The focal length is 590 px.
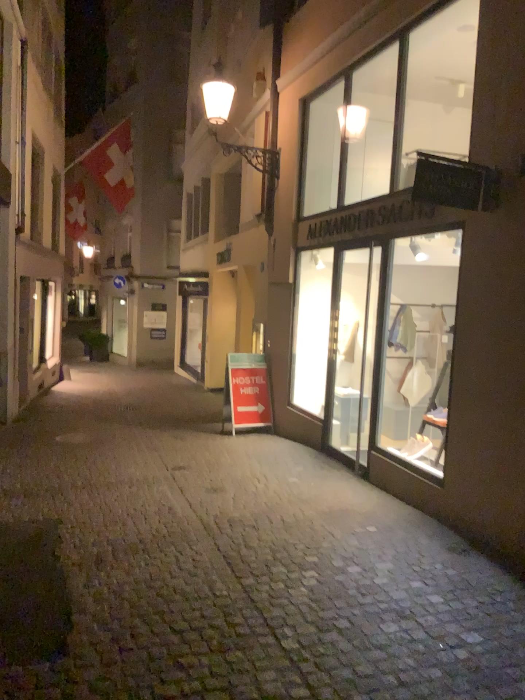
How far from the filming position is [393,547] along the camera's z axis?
4.26 meters

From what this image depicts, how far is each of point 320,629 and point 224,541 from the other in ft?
4.44

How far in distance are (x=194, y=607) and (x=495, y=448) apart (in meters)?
2.43

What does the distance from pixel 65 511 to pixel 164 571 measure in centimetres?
139

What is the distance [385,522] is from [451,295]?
1.93 m

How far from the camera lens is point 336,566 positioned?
12.8 feet

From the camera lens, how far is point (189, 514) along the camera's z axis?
486 centimetres

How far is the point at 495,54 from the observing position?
4293 mm

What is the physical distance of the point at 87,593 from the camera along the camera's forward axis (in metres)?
3.36

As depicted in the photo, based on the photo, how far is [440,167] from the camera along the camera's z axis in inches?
168

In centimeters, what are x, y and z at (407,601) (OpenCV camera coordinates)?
(85, 150, 339)

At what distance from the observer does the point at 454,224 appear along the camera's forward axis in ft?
15.6

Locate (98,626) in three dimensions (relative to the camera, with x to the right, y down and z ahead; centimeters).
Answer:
(-84, 146, 301)

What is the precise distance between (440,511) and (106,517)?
2.71 metres

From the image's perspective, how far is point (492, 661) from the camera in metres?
2.81

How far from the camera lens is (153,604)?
10.7 feet

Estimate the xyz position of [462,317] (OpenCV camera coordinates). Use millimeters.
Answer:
(1567, -196, 4574)
